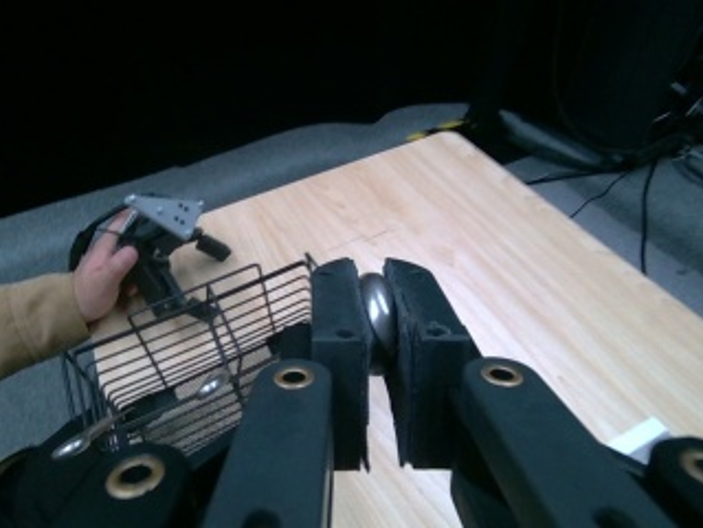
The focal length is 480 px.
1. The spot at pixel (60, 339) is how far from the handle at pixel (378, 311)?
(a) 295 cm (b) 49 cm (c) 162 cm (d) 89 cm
b
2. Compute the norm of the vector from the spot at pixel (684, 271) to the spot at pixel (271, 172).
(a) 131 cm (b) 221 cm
a
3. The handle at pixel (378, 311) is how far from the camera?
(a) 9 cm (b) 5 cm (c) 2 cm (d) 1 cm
a
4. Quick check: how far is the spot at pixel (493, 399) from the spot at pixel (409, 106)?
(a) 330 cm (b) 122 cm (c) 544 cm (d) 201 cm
d
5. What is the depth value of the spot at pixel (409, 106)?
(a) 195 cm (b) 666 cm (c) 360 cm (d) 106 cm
a
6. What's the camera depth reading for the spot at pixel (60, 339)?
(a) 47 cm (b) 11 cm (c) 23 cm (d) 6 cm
a
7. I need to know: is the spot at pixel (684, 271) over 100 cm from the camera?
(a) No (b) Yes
b
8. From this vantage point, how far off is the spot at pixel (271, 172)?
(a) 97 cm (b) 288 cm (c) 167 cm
c
